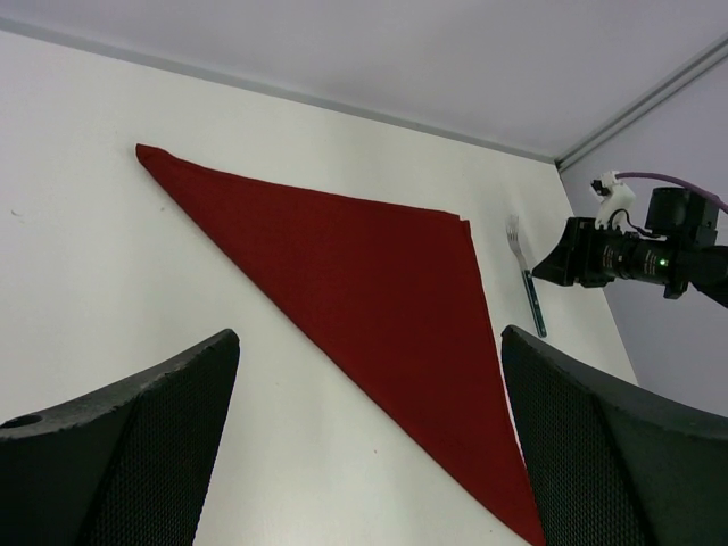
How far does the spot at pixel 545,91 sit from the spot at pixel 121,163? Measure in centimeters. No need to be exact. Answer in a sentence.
The spot at pixel 121,163 and the spot at pixel 545,91 are 68 centimeters apart.
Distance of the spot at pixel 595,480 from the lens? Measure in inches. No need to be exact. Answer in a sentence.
The distance from the camera to the spot at pixel 595,480 is 3 inches.
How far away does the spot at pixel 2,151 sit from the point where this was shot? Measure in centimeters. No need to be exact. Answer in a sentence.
The camera sees the spot at pixel 2,151 at a depth of 43 centimeters.
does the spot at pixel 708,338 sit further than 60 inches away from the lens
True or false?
false
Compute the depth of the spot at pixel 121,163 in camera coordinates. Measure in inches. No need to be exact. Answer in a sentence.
Relative to the camera, the spot at pixel 121,163 sits at a depth of 19 inches.
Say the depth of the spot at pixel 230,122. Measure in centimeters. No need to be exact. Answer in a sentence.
Measured from the camera, the spot at pixel 230,122 is 58 centimeters away.
